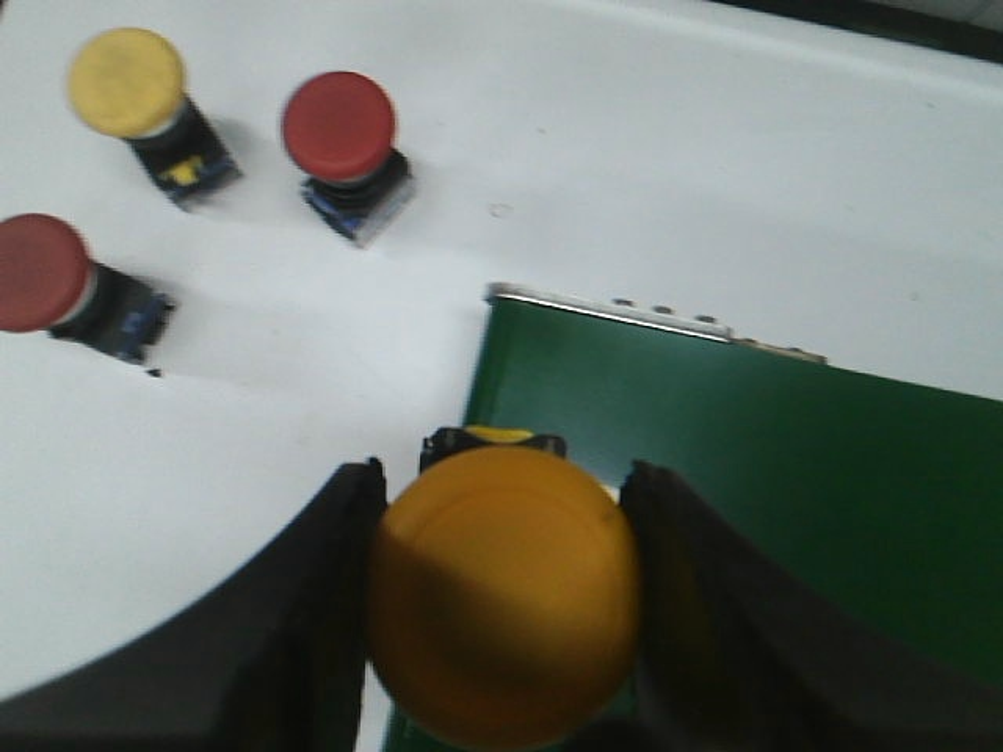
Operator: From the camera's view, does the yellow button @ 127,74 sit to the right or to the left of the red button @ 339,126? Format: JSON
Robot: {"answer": "left"}
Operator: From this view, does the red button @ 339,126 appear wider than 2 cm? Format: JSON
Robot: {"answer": true}
